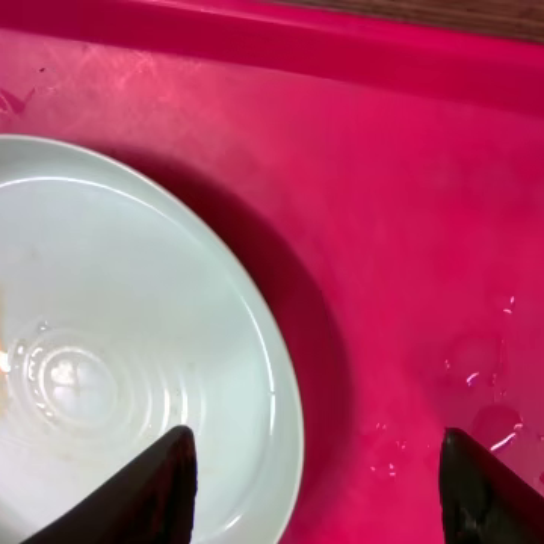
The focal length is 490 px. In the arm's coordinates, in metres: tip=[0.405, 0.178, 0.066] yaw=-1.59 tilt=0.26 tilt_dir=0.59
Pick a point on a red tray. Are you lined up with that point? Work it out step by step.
Red tray: pixel (505, 210)
Where the gripper would land: (350, 327)
Error right in the picture ≈ 0.046 m
Error up in the picture ≈ 0.040 m
Picture right, in the arm's axes = (cos(yaw), sin(yaw)) = (cos(-1.59), sin(-1.59)) = (-0.019, -1.000)
Picture up, in the arm's axes = (-sin(yaw), cos(yaw)) = (1.000, -0.019)
Move = error right × picture right + error up × picture up = 0.046 × (-0.019, -1.000) + 0.040 × (1.000, -0.019) = (0.039, -0.047) m
New position = tip + move = (0.405, 0.178) + (0.039, -0.047) = (0.444, 0.131) m
Length of the move = √(0.039² + (-0.047)²) = 0.061 m
Lined up (within 0.02 m)? 0.061 ≥ 0.02, so no
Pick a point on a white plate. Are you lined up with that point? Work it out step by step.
White plate: pixel (14, 233)
Where the gripper would land: (350, 327)
Error right in the picture ≈ -0.123 m
Error up in the picture ≈ 0.028 m
Picture right, in the arm's axes = (cos(yaw), sin(yaw)) = (cos(-1.59), sin(-1.59)) = (-0.019, -1.000)
Picture up, in the arm's axes = (-sin(yaw), cos(yaw)) = (1.000, -0.019)
Move = error right × picture right + error up × picture up = -0.123 × (-0.019, -1.000) + 0.028 × (1.000, -0.019) = (0.030, 0.122) m
New position = tip + move = (0.405, 0.178) + (0.030, 0.122) = (0.435, 0.300) m
Length of the move = √(0.030² + 0.122²) = 0.126 m
Lined up (within 0.02 m)? 0.126 ≥ 0.02, so no
